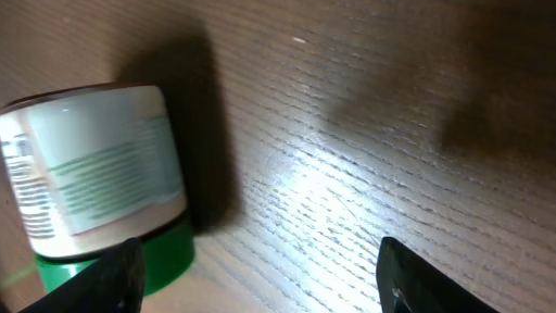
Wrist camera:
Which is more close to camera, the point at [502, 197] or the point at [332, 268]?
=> The closer one is the point at [502, 197].
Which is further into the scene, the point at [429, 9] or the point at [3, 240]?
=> Looks like the point at [3, 240].
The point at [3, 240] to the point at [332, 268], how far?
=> Around 11.7 inches, point to point.
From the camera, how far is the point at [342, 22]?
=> Its depth is about 5.0 inches.
